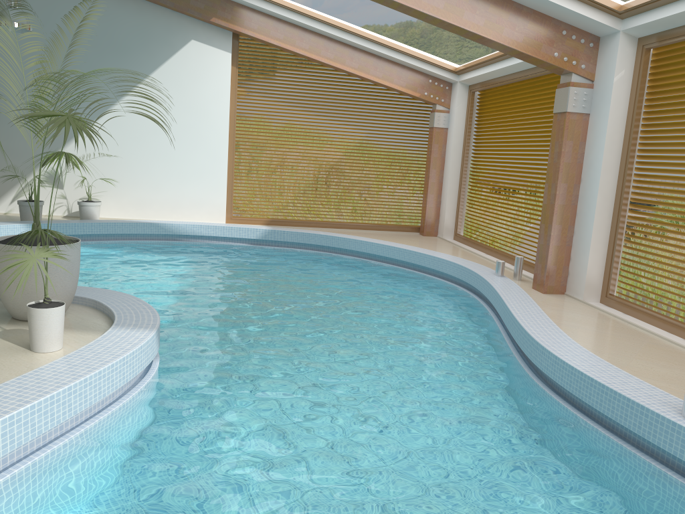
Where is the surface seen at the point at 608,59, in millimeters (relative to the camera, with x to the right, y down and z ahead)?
(3002, -2224, 6696)

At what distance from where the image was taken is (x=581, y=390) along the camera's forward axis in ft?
14.2

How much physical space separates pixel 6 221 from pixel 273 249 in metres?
4.61

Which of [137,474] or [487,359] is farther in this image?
[487,359]

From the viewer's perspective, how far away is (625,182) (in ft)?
21.9

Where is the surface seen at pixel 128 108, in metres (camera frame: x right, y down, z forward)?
(-4.00, -2.78, 11.11)

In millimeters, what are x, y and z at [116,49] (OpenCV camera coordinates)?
(-4160, -3816, 10898)

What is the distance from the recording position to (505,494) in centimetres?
325

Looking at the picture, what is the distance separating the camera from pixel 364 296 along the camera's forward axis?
7.67m

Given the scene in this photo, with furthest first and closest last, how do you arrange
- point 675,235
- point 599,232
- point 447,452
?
point 675,235 → point 599,232 → point 447,452

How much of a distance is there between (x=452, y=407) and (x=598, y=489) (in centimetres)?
120

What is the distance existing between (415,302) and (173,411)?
4.10 metres

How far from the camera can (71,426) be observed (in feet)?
12.0

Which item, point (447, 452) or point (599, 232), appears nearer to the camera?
point (447, 452)

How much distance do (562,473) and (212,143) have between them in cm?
948

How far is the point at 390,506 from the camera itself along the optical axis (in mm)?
3059

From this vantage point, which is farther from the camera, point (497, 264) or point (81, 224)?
point (81, 224)

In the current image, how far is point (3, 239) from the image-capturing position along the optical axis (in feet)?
16.3

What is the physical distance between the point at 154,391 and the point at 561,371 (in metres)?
3.06

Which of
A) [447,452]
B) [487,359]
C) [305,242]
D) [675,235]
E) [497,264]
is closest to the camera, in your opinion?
[447,452]

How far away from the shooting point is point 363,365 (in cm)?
512

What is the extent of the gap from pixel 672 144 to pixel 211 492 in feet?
19.1

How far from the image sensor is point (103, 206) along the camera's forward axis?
37.2 feet
